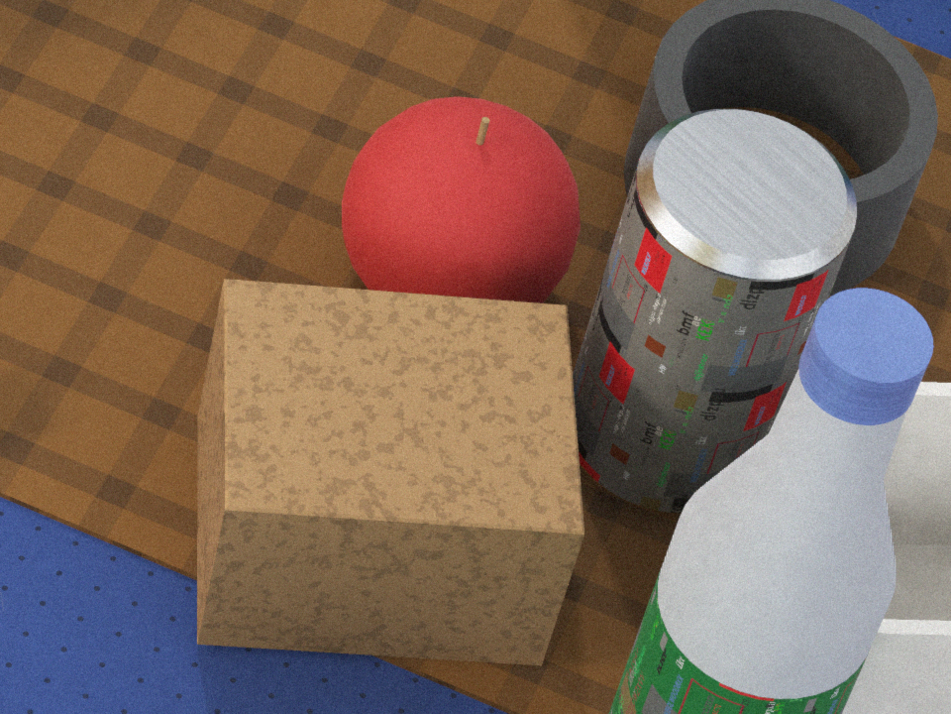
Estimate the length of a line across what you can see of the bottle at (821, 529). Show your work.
True size ≈ 5.3 cm
Opposite edges: (702, 486), (894, 556)
Size in the image = √((894 − 702)² + (556 − 486)²) = 204 px
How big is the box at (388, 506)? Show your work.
True size ≈ 10.7 cm
Opposite edges: (379, 654), (402, 293)
Size in the image = √((402 − 379)² + (654 − 293)²) = 362 px
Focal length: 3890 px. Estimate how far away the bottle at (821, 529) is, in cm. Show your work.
Depth = focal length × true size / size in the image = 3890 × 5.3 / 204 = 101.1 cm
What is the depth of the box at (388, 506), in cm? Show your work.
Depth = focal length × true size / size in the image = 3890 × 10.7 / 362 = 115.0 cm
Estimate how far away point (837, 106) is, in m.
1.31
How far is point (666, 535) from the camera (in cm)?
120.2
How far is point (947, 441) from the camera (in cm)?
117.2
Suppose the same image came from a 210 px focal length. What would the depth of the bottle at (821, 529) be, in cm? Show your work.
Depth = focal length × true size / size in the image = 210 × 5.3 / 204 = 5.5 cm
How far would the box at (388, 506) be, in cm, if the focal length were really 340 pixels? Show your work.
Depth = focal length × true size / size in the image = 340 × 10.7 / 362 = 10.0 cm
